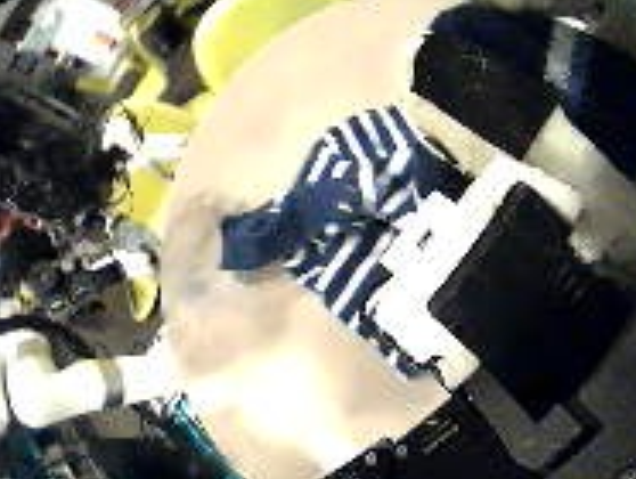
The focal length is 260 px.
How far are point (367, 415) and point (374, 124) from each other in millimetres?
325

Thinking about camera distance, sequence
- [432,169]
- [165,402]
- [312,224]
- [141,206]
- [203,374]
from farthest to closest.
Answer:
[141,206], [165,402], [203,374], [312,224], [432,169]

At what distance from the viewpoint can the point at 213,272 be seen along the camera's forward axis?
1.230 feet

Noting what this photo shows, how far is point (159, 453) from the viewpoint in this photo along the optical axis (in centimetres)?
37.1

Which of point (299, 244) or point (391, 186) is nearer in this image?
point (391, 186)

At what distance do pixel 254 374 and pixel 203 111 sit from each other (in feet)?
6.535

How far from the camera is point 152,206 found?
0.936 meters

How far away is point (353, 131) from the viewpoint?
0.294 m

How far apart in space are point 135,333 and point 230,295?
1837 millimetres

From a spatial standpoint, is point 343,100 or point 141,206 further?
point 141,206

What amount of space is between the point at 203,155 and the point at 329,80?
10.27 inches

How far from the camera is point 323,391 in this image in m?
0.266

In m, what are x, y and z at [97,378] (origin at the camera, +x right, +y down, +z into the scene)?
(-0.373, 0.222, 0.297)

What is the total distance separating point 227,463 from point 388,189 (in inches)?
20.67

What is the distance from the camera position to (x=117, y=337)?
1594 mm

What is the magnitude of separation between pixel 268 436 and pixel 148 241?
1.377 m

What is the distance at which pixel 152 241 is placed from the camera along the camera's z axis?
4.223ft

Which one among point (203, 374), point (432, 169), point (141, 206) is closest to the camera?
point (432, 169)

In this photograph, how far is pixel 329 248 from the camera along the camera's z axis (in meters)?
0.279

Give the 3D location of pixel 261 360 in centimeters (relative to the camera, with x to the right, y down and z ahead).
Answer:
(-7.3, 15.8, 30.6)

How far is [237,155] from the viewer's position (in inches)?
16.29

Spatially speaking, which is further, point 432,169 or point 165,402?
point 165,402

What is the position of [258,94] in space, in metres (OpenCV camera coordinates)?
(-0.101, -0.265, 0.433)
